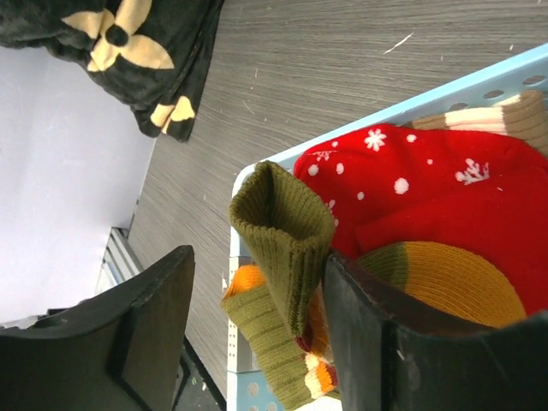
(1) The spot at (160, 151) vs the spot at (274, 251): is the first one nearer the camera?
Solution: no
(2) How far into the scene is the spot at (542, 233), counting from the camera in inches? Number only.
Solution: 5.7
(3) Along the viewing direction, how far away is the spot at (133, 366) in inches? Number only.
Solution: 3.1
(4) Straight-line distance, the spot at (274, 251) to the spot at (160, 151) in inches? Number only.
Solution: 21.0
